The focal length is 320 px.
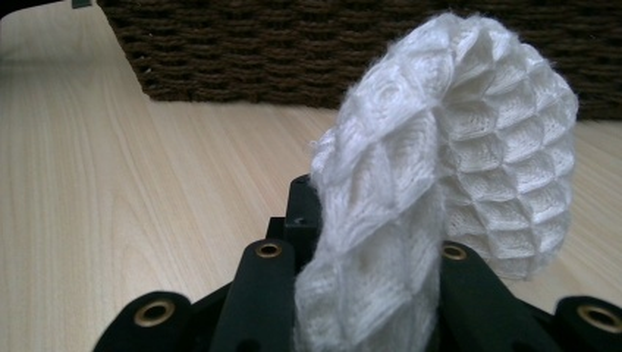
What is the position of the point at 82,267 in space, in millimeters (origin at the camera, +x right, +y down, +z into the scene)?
(-121, 49, 168)

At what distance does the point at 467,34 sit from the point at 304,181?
6.5cm

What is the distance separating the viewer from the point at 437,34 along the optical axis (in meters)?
0.068

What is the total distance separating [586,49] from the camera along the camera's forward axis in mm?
189

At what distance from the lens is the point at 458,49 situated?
69 mm

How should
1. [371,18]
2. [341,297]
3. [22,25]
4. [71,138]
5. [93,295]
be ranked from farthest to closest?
[22,25]
[71,138]
[371,18]
[93,295]
[341,297]

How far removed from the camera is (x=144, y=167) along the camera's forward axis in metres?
0.212

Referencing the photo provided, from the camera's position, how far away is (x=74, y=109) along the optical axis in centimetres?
25.5

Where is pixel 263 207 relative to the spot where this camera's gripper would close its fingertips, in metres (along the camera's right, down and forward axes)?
(-0.037, 0.012, 0.076)

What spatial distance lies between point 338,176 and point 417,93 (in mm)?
23

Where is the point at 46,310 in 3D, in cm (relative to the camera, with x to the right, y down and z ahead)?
(-12.9, 6.5, 15.4)

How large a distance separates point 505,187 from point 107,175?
223 mm

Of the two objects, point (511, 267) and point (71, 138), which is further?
point (71, 138)

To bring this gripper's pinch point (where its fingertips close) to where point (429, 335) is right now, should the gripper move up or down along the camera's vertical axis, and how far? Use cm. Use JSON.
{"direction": "down", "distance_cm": 2.5}

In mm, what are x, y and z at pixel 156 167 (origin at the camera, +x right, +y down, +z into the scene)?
(-103, -5, 212)

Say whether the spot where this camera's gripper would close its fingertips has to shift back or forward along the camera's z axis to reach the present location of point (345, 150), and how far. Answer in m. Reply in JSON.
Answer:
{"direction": "back", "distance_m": 0.049}

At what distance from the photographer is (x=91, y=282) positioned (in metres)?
0.162

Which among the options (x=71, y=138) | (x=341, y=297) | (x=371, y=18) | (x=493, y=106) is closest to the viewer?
(x=341, y=297)

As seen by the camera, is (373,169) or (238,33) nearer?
(373,169)

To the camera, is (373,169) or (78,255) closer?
(373,169)

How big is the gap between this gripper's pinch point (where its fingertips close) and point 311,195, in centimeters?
1.5

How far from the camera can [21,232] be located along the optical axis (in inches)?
7.19

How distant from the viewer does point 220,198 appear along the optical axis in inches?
7.63

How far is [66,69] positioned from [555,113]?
369 millimetres

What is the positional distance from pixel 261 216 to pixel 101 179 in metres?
0.112

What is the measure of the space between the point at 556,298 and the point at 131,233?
22.0 centimetres

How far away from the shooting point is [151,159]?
0.217m
